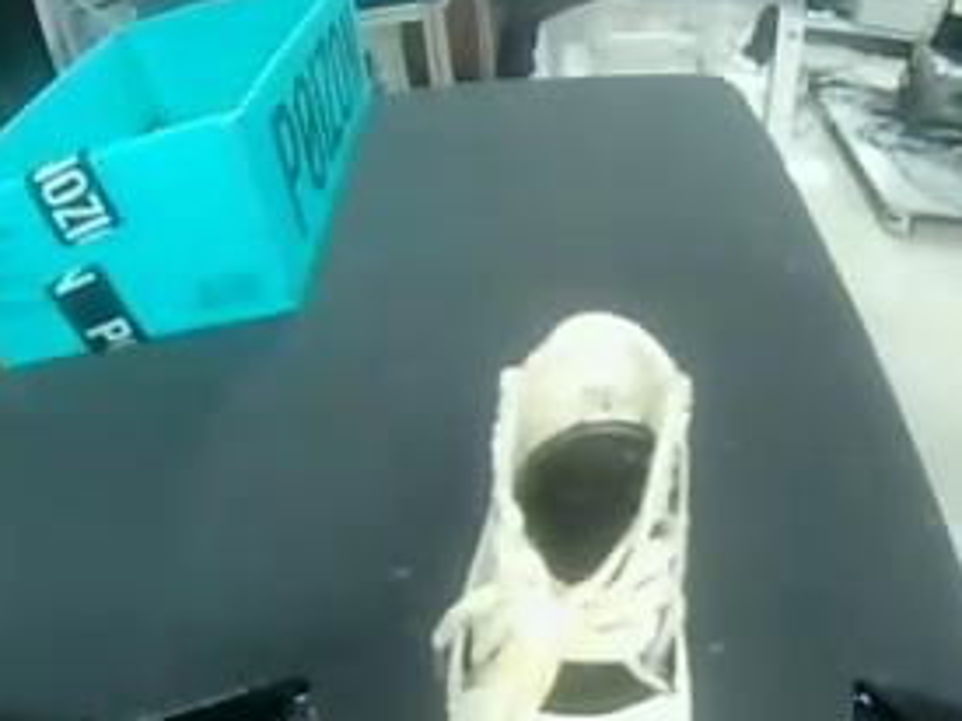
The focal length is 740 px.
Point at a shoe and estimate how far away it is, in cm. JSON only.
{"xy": [561, 642], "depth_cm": 24.9}
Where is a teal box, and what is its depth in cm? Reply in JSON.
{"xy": [155, 201], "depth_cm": 39.8}
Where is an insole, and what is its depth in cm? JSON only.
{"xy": [582, 481], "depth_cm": 31.5}
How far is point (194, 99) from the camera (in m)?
0.700
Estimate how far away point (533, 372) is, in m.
0.362
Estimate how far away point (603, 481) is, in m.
0.312
